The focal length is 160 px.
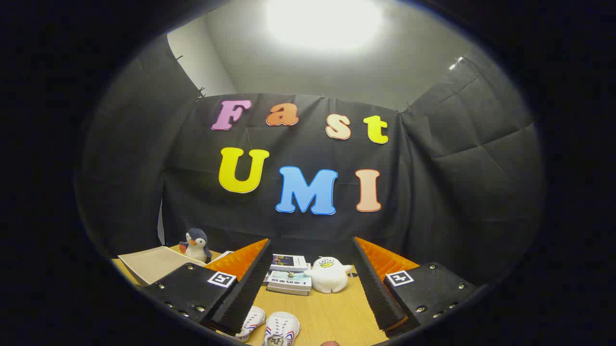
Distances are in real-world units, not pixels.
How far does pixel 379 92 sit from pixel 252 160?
208.9cm

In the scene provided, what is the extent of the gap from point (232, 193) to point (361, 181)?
84.6 cm

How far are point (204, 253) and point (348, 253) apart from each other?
0.827 m

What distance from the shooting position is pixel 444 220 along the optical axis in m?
0.644

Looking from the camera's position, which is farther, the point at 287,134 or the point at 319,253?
the point at 287,134

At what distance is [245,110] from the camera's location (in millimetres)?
1050

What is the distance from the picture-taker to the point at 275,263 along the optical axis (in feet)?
1.948

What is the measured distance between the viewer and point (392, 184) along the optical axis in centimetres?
102.1

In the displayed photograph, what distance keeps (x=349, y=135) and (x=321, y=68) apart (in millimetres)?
1497

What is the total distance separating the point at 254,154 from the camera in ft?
3.214

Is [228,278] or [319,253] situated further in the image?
[319,253]

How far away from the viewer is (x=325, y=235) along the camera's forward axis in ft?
2.995

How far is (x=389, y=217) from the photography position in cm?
97.4

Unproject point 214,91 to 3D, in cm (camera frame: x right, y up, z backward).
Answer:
(-133.6, 136.9, -150.8)

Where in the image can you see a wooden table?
(332, 317)

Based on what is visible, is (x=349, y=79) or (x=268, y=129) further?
(x=349, y=79)

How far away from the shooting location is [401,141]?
110.6 cm

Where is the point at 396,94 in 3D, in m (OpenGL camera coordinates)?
(1.238, 1.435, -1.779)
